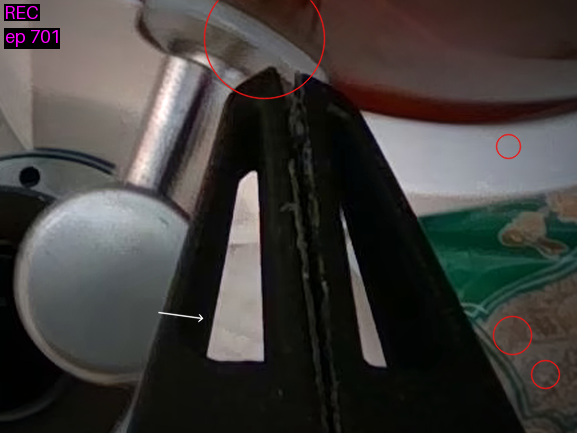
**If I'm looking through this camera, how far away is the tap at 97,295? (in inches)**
Approx. 3.9 inches

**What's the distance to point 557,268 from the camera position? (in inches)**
Approx. 13.9 inches

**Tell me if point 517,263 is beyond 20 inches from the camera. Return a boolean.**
False

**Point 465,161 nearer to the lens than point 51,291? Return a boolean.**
False

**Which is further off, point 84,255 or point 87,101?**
Point 87,101

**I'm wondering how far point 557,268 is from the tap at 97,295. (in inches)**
Approx. 11.2 inches

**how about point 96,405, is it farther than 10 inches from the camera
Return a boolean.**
False

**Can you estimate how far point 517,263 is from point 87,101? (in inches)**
Approx. 8.0 inches

